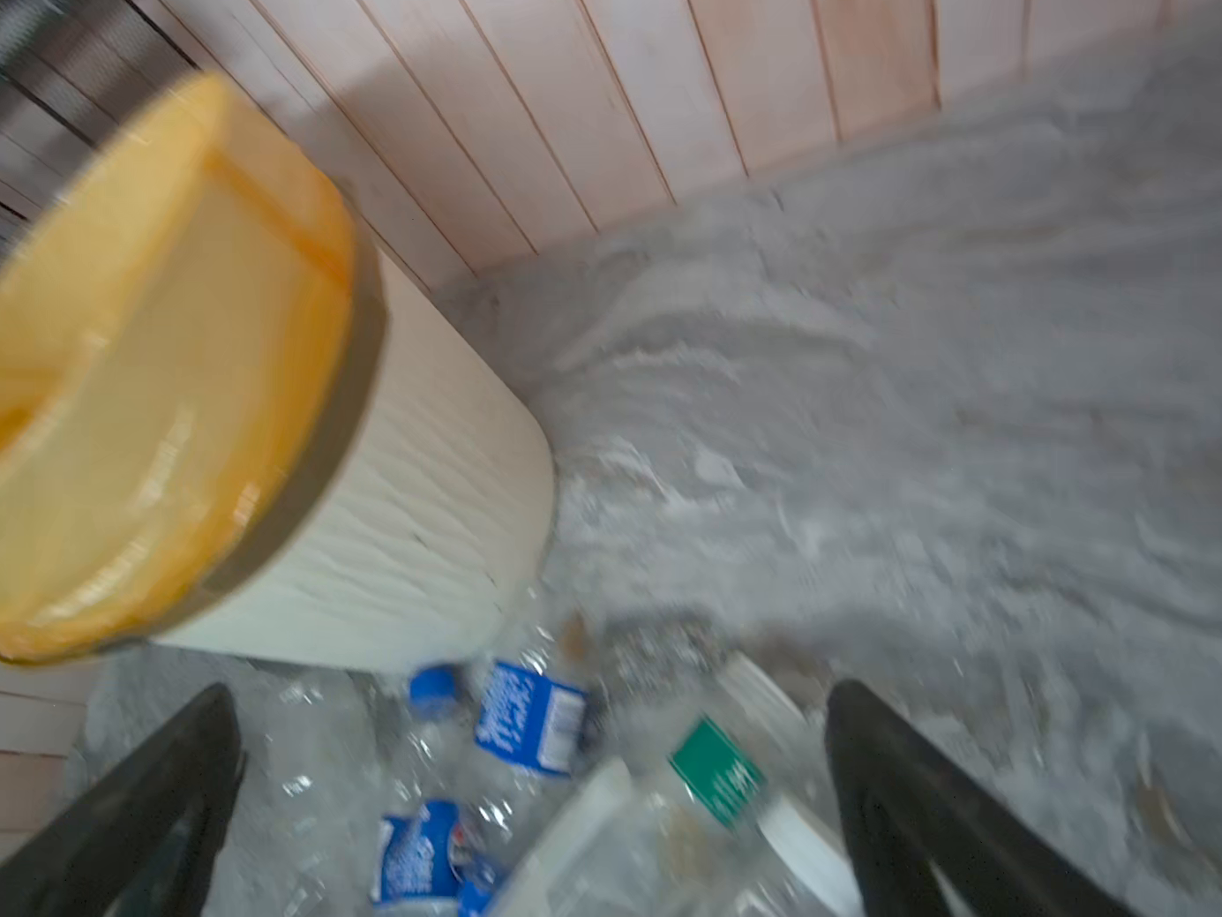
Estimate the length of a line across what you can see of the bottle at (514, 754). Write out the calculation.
Physical span ≈ 5.2 cm
Edges: (475, 745), (572, 769)
Span in pixels = √((572 − 475)² + (769 − 745)²) = 100 px
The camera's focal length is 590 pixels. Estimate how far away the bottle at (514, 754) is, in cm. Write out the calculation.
Distance from the camera = focal length × physical span / span in pixels = 590 × 5.2 / 100 = 30.7 cm
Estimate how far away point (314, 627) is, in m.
0.305
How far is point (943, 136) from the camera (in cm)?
40.0
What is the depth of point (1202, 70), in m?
0.333
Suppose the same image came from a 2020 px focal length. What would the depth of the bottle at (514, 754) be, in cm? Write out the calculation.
Distance from the camera = focal length × physical span / span in pixels = 2020 × 5.2 / 100 = 105.0 cm
